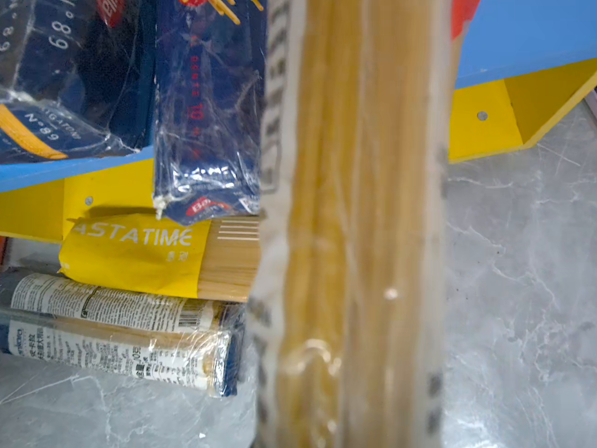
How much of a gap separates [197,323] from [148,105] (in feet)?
0.590

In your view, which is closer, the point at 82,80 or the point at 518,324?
the point at 82,80

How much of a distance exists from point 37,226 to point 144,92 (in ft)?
0.803

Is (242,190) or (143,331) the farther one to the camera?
(143,331)

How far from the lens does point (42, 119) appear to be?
16.9 centimetres

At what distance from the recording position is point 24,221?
0.344m

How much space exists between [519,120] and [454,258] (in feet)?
0.462

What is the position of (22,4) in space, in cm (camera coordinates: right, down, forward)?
(-11.7, -8.9, 15.2)

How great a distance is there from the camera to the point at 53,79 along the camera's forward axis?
0.487 ft

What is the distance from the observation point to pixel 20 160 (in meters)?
0.200

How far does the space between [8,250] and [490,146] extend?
1.758 ft

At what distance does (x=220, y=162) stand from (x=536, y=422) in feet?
1.020

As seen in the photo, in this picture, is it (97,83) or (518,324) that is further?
(518,324)

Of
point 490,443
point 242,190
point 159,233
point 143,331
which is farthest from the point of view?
point 159,233

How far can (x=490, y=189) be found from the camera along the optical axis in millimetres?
285

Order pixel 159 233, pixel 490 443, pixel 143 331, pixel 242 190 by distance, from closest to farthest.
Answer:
pixel 242 190
pixel 490 443
pixel 143 331
pixel 159 233

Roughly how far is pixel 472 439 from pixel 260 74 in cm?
30.7

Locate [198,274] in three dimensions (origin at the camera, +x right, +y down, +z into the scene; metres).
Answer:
(-0.088, 0.043, 0.303)

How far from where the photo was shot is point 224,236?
1.020ft

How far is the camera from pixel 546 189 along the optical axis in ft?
0.891

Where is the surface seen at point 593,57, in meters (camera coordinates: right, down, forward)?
(0.170, -0.091, 0.159)

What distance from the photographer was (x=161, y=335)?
0.303m

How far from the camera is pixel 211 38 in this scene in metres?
0.156
